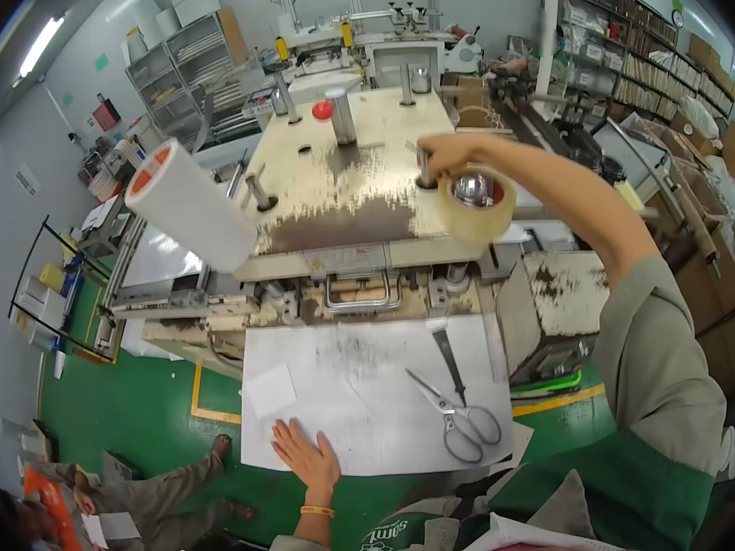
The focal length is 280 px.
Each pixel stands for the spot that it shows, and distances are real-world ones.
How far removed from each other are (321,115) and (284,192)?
0.15m

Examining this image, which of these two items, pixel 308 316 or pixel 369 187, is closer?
pixel 369 187

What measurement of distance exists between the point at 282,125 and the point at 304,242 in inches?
15.86

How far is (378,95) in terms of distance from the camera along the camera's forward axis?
62.7cm

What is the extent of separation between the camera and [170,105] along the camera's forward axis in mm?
2441

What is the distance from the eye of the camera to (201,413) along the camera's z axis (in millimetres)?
1434

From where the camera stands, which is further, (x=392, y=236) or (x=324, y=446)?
(x=324, y=446)

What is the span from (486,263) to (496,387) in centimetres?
23.5

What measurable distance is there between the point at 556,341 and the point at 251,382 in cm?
55.8

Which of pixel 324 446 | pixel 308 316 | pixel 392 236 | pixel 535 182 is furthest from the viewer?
pixel 308 316

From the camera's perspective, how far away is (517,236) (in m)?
0.53

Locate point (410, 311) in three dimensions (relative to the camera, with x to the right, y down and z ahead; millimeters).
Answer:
(87, 72, 564)

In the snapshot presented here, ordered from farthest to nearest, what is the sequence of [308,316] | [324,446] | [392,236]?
[308,316]
[324,446]
[392,236]

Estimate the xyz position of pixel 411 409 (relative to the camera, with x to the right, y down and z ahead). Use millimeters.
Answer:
(76, 236, 456)

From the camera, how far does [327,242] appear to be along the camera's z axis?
0.40m

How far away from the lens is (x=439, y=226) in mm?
384

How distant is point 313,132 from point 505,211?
0.45m

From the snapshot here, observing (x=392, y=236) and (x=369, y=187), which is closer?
(x=392, y=236)

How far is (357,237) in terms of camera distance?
0.40 metres

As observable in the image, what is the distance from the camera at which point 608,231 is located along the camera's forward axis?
0.562 ft

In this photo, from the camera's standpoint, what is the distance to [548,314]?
0.34m

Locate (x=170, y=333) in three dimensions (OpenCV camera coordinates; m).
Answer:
(-0.637, 0.184, 0.739)

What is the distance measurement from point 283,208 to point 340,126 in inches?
7.50
